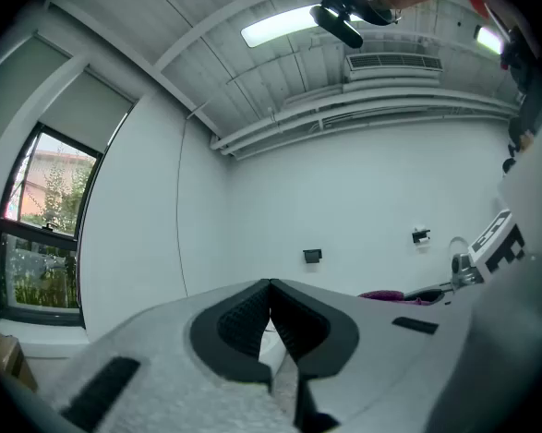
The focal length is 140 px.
am i right that the point at column 386, row 234 is further from camera than the point at column 289, row 130
Return JSON.
Answer:
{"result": false}
am i right that the point at column 344, row 158 is further from camera than the point at column 224, row 179
Return JSON.
Answer:
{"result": false}
Say the depth of the point at column 313, row 126. Use metres. A rough figure will do. Return JSON.
Answer:
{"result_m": 1.6}
In this image, is the point at column 319, row 245 over 0.62 meters away from the camera? Return JSON.
Answer:
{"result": true}
